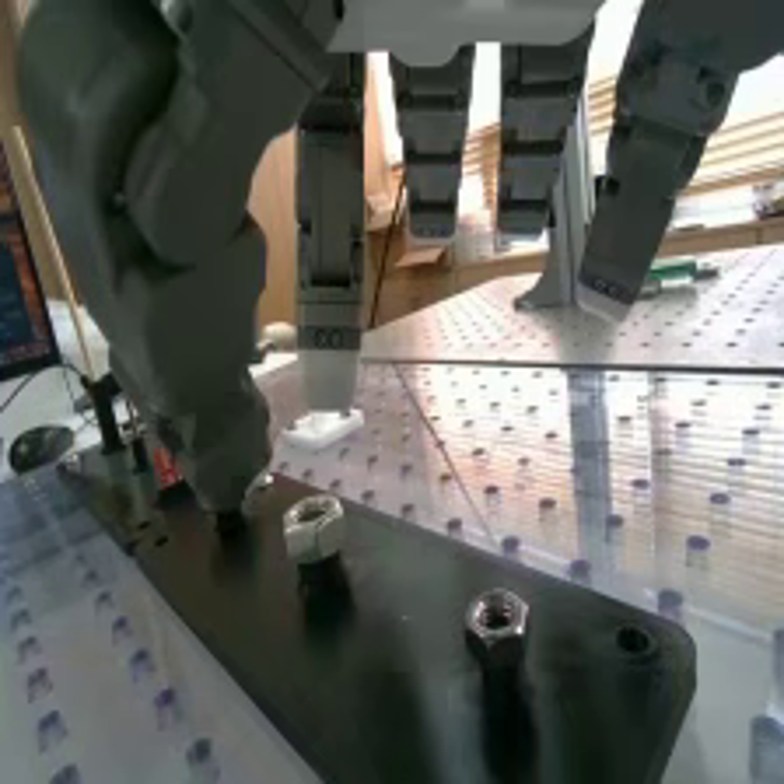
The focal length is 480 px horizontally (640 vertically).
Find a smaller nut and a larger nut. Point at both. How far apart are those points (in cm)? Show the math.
Smaller nut: at (313, 530), depth ~ 14.1 cm
Larger nut: at (495, 621), depth ~ 10.3 cm
Difference in the image plane ~ 4.6 cm
Depth difference = 14.1 - 10.3 = 3.8 cm
Straight-line distance = sqrt(difference in the image plane**2 + depth difference**2) = sqrt(4.6**2 + 3.8**2) = 6.0 cm
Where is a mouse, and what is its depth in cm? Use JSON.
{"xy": [36, 446], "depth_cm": 63.8}
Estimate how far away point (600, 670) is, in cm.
10.2
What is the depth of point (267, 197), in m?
2.85
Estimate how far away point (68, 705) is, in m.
0.14
